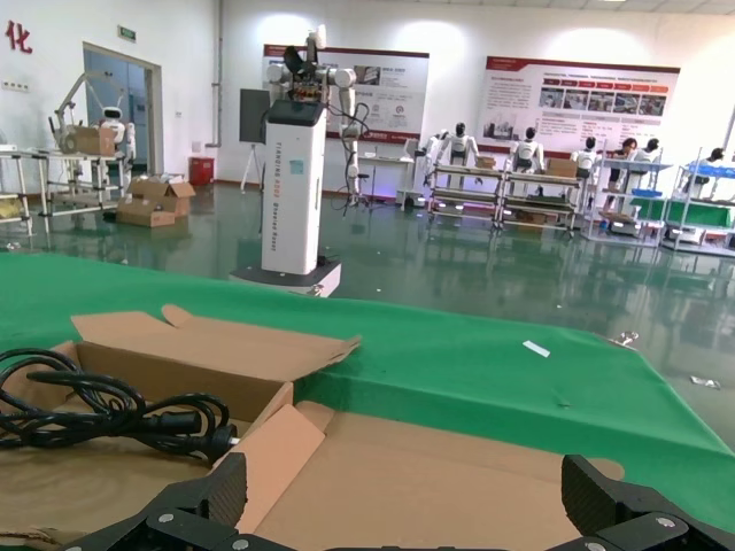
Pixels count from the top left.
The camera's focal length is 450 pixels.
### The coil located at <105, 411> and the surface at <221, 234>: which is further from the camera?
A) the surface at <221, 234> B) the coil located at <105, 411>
A)

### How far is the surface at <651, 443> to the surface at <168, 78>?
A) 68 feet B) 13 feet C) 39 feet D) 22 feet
D)

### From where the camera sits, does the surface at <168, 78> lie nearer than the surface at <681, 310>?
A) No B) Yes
A)

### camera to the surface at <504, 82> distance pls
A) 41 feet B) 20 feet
B)

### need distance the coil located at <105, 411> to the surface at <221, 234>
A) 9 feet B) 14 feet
B)

